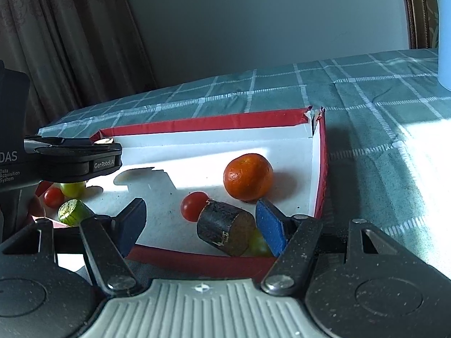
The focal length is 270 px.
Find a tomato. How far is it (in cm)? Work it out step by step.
Location: (193, 203)
Edges: (185, 218), (200, 191)
Apparent size = √((200 − 185)² + (218 − 191)²) = 31 px
Real size ≈ 2.7 cm
Depth = focal length × real size / apparent size = 270 × 2.7 / 31 = 23.5 cm
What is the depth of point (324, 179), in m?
0.180
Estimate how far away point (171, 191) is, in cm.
27.7
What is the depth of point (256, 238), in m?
0.170
